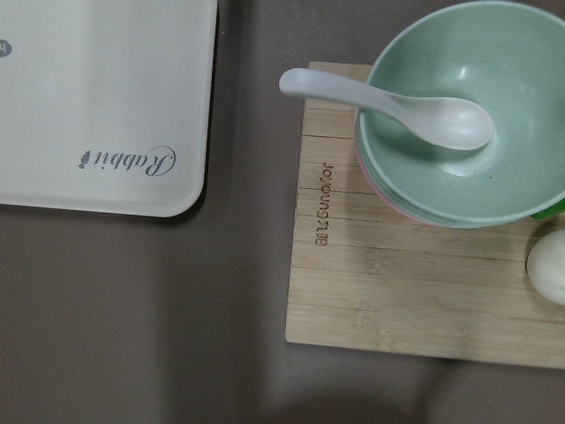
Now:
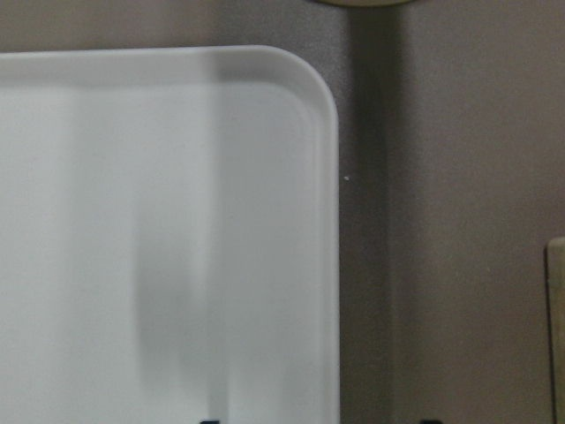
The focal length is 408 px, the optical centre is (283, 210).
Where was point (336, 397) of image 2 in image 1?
[209, 131]
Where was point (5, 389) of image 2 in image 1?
[58, 123]
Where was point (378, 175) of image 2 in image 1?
[238, 32]
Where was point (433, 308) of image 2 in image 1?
[255, 95]
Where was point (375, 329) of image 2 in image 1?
[229, 103]
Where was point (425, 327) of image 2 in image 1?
[251, 103]
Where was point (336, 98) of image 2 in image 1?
out of view
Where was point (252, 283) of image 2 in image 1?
[176, 79]
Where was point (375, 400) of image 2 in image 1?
[226, 133]
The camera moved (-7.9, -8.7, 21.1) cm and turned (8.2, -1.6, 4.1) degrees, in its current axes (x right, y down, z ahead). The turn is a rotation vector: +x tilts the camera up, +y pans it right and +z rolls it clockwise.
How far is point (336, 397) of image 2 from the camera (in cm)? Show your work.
Match in image 1: (209, 131)
Lens distortion: small
With the camera's turn undone = (209, 131) rotated by (-8.2, 1.6, -4.1) degrees = (219, 195)
Disparity in y = 195 - 397 = -202 px
Pixels from centre = 195 - 210 = -15 px
Depth = (focal length * move down - pixels from centre * move ahead) / disparity = (408 * (-8.7) - (-15) * 21.1) / (-202) = (-3549.6 - (-316.5)) / (-202) = -3233.1 / (-202) = 16.0 cm
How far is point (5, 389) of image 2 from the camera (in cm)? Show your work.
Match in image 1: (58, 123)
Lens distortion: small
With the camera's turn undone = (58, 123) rotated by (-8.2, 1.6, -4.1) degrees = (73, 199)
Disparity in y = 199 - 389 = -190 px
Pixels from centre = 199 - 210 = -11 px
Depth = (focal length * move down - pixels from centre * move ahead) / disparity = (408 * (-8.7) - (-11) * 21.1) / (-190) = (-3549.6 - (-232.1)) / (-190) = -3317.5 / (-190) = 17.5 cm
